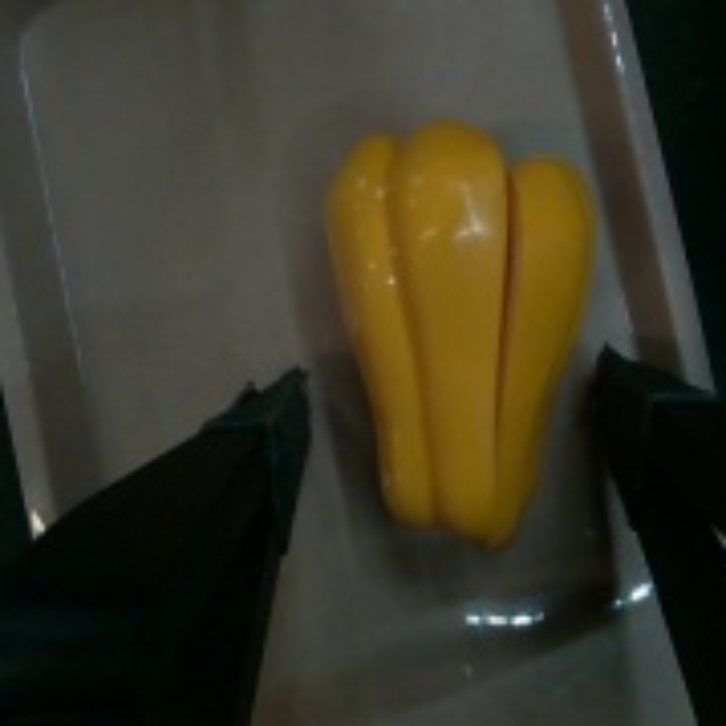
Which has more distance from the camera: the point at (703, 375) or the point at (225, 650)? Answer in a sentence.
The more distant is the point at (703, 375).
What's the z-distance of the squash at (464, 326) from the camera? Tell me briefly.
12.3 cm, roughly.
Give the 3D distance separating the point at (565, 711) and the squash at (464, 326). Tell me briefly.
About 7.5 cm.
